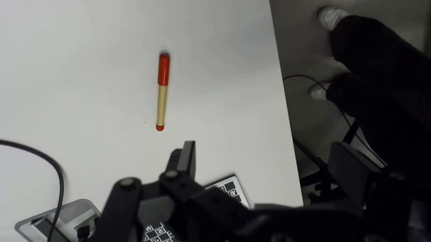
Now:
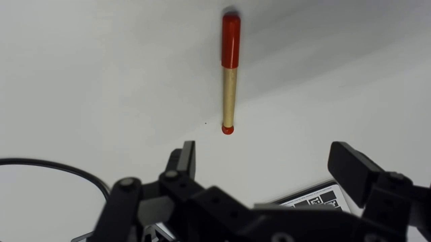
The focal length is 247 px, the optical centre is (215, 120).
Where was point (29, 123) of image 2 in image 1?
[10, 110]
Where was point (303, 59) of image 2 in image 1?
[208, 85]
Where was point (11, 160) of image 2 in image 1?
out of view
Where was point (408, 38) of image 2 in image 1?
[266, 81]
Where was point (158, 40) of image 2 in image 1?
[118, 63]
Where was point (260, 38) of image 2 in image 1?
[182, 70]
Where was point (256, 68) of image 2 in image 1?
[179, 88]
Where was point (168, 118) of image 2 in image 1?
[118, 116]
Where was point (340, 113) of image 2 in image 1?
[233, 123]
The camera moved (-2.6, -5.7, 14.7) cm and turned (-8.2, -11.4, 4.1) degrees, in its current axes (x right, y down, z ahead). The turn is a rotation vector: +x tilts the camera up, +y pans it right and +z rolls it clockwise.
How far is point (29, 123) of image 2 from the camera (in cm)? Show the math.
Same point in image 1: (10, 110)
Lens distortion: small
With the camera's turn undone = (10, 110) rotated by (8.2, 11.4, -4.1) degrees = (79, 89)
Disparity in x = 79 − 29 = 50 px
Pixels from centre = 79 − 215 = -136 px
Depth = (focal length × move right − pixels from centre × move ahead) / disparity = (247 × (-2.6) − (-136) × 14.7) / 50 = (-642.2 − (-1999.2)) / 50 = 1357 / 50 = 27.1 cm
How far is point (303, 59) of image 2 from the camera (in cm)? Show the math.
Same point in image 1: (208, 85)
Lens distortion: small
With the camera's turn undone = (208, 85) rotated by (8.2, 11.4, -4.1) degrees = (254, 46)
Disparity in x = 254 − 303 = -49 px
Pixels from centre = 254 − 215 = 39 px
Depth = (focal length × move right − pixels from centre × move ahead) / disparity = (247 × (-2.6) − 39 × 14.7) / (-49) = (-642.2 − 573.3) / (-49) = -1215.5 / (-49) = 24.8 cm
